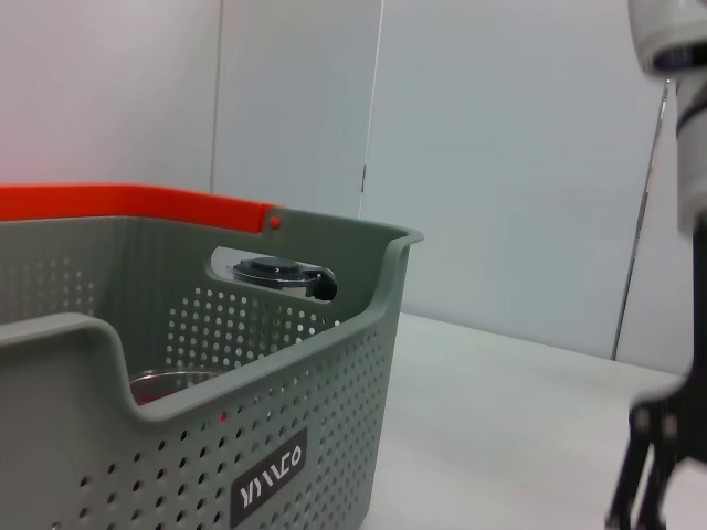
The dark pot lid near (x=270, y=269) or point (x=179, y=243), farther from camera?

The dark pot lid near (x=270, y=269)

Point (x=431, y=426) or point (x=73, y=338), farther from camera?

Point (x=431, y=426)

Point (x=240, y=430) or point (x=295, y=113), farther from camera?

Point (x=295, y=113)

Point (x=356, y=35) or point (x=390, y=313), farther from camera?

Point (x=356, y=35)

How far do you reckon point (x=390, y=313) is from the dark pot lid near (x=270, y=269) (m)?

Approx. 0.255 m

